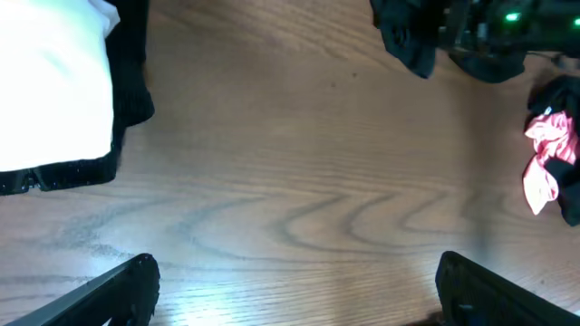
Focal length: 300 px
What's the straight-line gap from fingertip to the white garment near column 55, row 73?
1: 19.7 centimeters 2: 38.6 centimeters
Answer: 1
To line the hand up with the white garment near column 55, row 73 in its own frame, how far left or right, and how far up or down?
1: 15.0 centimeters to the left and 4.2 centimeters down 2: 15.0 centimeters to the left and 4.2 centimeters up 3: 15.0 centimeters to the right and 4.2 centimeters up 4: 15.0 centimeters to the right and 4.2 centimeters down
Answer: 2
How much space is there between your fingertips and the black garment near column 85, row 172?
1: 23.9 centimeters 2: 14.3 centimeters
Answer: 1
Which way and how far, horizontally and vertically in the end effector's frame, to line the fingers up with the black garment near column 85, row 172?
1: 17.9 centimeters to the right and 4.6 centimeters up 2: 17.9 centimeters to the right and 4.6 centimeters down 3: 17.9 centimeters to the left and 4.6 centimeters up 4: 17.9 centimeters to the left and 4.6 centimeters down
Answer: 4
